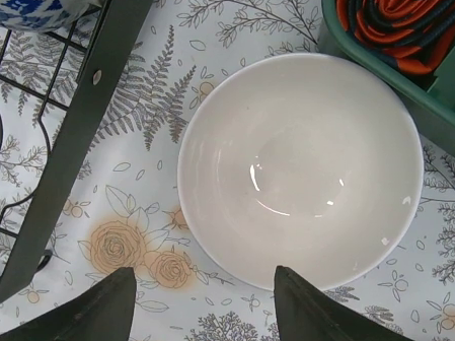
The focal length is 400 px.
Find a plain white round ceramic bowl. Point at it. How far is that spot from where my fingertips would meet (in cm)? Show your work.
Where the fingertips would meet: pixel (203, 275), depth ~ 14.9 cm
Plain white round ceramic bowl: pixel (300, 168), depth ~ 25.2 cm
Forward = object depth - fingertip depth = 25.2 - 14.9 = 10.3 cm
Right of the fingertips ~ 6.1 cm
Down from the fingertips ~ -5.4 cm
Distance = sqrt(forward**2 + right**2 + down**2) = sqrt(10.3**2 + 6.1**2 + (-5.4)**2) = 13.1 cm
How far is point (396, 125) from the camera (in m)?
0.187
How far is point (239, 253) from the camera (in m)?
0.213
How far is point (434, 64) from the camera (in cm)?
16.4
